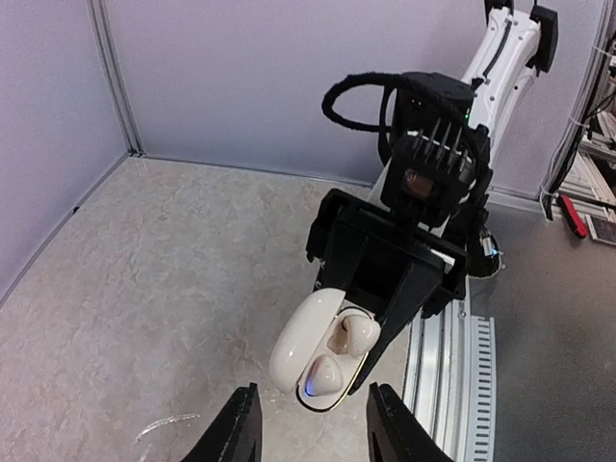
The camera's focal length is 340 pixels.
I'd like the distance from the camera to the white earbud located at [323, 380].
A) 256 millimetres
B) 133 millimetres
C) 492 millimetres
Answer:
B
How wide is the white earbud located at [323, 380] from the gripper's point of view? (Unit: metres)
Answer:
0.015 metres
